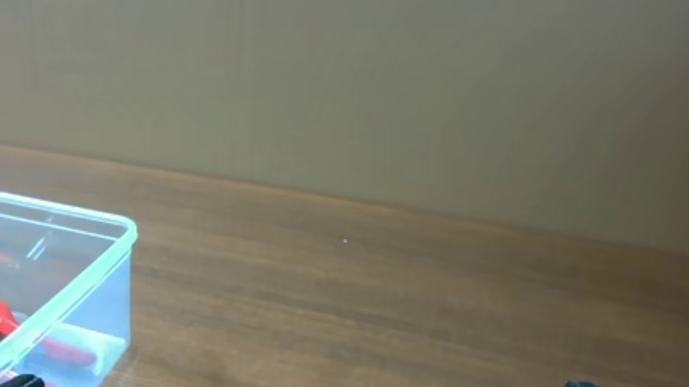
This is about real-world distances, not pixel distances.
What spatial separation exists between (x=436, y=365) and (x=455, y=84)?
319 mm

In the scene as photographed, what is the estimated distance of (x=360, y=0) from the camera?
0.57m

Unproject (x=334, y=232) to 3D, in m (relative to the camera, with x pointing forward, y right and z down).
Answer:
(0.567, -0.011, 0.042)

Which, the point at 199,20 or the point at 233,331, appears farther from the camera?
the point at 199,20

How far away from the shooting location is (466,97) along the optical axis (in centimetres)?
58.9

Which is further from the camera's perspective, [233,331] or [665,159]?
[665,159]

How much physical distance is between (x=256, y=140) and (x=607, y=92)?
39.3cm

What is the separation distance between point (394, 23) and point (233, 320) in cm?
35.6

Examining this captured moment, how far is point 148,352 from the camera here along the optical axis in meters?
0.36

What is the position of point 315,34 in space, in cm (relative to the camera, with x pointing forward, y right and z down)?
(58.5, -3.3, -17.6)

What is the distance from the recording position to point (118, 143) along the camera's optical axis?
0.67 meters

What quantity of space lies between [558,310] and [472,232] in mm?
149

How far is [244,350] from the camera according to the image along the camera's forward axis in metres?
0.38

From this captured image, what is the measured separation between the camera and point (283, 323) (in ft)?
1.35

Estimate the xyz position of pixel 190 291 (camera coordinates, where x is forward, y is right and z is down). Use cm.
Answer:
(43.5, -13.3, 8.4)

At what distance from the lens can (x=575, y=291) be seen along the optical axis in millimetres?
511

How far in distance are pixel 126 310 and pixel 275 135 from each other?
342 millimetres

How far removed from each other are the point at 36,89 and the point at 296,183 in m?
0.37

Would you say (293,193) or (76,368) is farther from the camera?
(293,193)

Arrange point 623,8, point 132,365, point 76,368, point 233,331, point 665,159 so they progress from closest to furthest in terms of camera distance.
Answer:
1. point 76,368
2. point 132,365
3. point 233,331
4. point 623,8
5. point 665,159

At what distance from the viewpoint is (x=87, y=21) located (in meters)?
0.61

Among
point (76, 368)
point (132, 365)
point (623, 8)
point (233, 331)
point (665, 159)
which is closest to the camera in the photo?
point (76, 368)

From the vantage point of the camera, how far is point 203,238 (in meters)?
0.52
